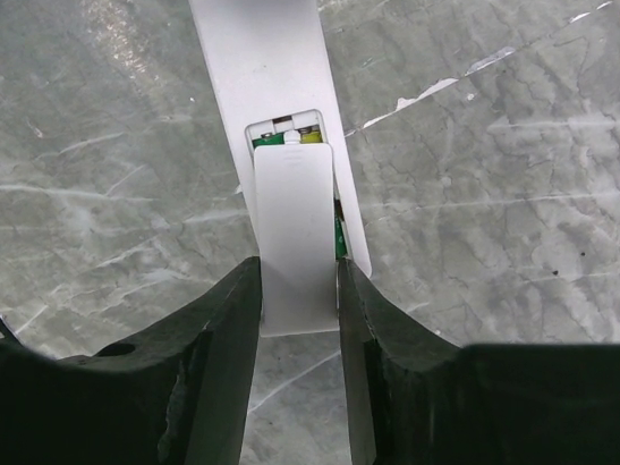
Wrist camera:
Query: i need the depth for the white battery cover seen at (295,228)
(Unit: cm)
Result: Roughly 14.1 cm.
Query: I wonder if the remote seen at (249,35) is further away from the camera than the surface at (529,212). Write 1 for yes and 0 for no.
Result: 0
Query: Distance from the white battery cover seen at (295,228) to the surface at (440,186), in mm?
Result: Roughly 61 mm.
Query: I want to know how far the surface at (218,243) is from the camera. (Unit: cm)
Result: Roughly 16.7 cm.
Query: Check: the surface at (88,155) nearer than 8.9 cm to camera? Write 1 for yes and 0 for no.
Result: 0
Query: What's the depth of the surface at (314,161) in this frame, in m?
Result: Roughly 0.137 m.
